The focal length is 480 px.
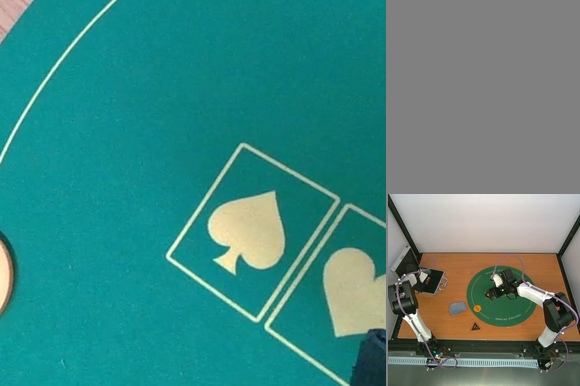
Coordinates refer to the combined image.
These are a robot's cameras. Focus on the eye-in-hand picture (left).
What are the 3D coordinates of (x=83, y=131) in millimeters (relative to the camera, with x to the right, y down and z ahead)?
(-49, -28, 209)

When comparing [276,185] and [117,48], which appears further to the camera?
[117,48]

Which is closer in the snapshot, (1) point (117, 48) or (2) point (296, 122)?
(2) point (296, 122)

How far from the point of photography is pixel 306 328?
0.585 feet

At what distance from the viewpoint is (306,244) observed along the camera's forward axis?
183mm

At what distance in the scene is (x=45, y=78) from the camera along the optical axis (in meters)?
0.218

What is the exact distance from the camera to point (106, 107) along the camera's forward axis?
0.209 m

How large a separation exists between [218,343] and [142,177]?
0.237ft

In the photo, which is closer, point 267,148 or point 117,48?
point 267,148

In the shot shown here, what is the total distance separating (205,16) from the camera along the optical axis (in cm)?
20.7

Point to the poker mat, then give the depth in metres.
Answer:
(221, 50), 0.203 metres

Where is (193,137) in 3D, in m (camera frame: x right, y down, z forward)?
(0.000, -0.023, 0.199)

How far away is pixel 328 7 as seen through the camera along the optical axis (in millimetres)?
197

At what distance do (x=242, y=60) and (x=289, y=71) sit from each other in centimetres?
2.0

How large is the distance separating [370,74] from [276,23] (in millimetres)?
43

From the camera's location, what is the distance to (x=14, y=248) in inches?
8.08

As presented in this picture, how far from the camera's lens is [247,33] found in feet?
0.662

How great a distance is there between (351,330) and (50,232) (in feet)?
0.407
